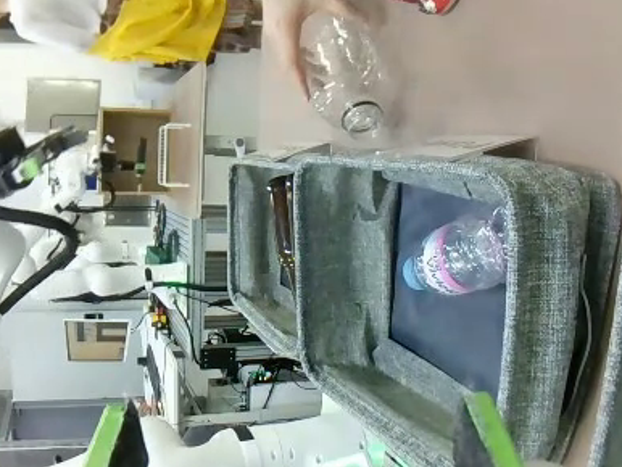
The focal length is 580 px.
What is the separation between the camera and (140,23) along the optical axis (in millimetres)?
2146

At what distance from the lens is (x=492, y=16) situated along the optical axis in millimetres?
442

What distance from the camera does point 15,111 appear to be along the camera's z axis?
5.005 meters

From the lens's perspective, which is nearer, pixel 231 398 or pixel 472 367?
pixel 472 367

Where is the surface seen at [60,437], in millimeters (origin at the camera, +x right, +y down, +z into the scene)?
(-2274, 1846, 4726)

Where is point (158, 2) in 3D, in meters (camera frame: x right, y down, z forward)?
(-0.596, -0.929, 2.143)

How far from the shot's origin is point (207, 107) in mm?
2320

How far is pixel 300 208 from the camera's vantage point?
54.6 centimetres

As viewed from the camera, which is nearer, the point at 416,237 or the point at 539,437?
the point at 539,437

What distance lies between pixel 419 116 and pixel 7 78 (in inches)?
219.22

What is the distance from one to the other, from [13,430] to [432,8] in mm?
5324

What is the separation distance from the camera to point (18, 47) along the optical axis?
5.055 m

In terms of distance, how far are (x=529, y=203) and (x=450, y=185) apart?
6.38 inches

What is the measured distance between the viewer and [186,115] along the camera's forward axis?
2.244 metres

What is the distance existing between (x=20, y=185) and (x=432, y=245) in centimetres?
61.0

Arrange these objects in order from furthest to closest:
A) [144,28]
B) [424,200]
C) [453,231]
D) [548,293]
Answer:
1. [144,28]
2. [424,200]
3. [453,231]
4. [548,293]

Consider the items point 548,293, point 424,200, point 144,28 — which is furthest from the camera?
point 144,28

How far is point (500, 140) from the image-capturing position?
1.337 feet

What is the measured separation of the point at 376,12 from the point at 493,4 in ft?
0.677

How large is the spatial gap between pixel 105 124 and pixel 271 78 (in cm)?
177.6

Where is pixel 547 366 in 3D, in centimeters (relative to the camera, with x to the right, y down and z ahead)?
(14.0, 7.7, 31.9)

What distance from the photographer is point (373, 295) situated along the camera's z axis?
0.593 meters

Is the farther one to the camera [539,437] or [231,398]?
[231,398]
